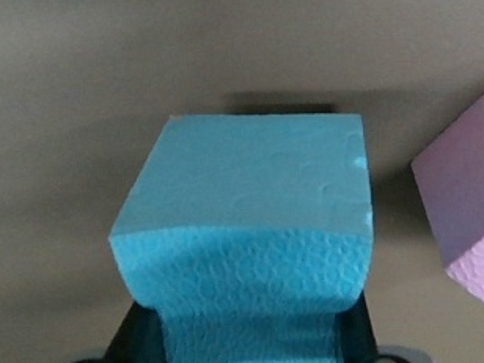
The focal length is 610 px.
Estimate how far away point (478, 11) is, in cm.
18.9
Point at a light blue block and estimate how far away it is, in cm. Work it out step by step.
Pixel: (241, 236)
Opposite edges: (120, 267), (368, 267)
Size in the image = 368 − 120 = 248 px
True size ≈ 5.4 cm
Distance = focal length × true size / size in the image = 610 × 5.4 / 248 = 13.3 cm
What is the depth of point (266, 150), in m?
0.159
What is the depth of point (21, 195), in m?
0.220
